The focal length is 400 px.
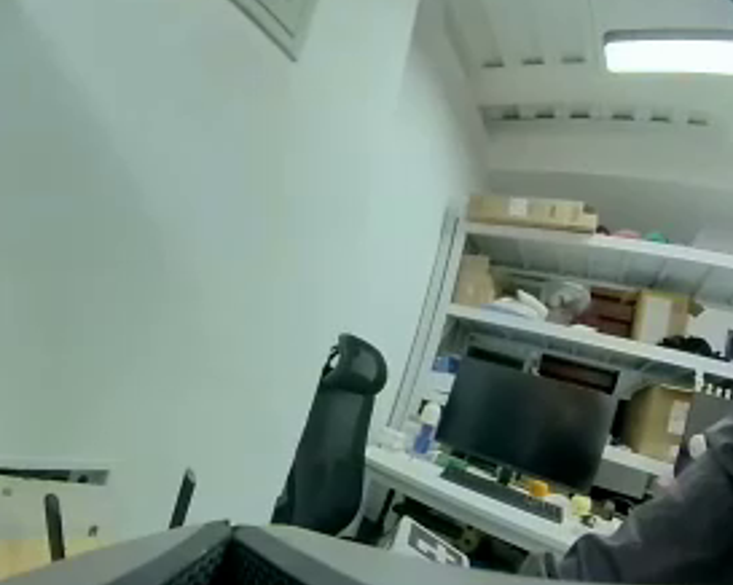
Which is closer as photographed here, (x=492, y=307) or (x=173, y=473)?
(x=173, y=473)

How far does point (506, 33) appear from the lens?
2.205 meters

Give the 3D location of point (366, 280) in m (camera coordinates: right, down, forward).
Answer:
(0.002, -0.046, 1.572)

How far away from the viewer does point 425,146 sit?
1.905 m

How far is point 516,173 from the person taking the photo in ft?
9.284

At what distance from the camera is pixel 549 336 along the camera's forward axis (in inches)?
79.20

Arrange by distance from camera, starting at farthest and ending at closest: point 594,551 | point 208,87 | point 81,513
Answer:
point 208,87 > point 81,513 > point 594,551

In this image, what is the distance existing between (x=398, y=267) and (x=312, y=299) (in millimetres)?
966

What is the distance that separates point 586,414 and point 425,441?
641 millimetres

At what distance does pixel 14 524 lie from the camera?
0.346 metres

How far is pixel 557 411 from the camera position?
1.547m

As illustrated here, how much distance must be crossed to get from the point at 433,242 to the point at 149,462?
1804 mm

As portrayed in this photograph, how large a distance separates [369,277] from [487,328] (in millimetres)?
1062

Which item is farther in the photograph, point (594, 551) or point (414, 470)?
point (414, 470)

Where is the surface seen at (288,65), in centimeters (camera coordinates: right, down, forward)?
(-12.9, -43.8, 72.3)

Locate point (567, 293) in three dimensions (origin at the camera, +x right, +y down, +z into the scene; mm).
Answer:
(1160, -2, 2363)

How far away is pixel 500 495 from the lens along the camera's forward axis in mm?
1416

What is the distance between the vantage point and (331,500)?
1.191 meters

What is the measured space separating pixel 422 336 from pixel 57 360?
184.0 cm

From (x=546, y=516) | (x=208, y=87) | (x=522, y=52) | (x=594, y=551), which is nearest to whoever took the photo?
(x=594, y=551)

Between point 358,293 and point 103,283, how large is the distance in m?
1.114

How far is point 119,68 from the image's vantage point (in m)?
0.438

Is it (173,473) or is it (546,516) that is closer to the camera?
(173,473)
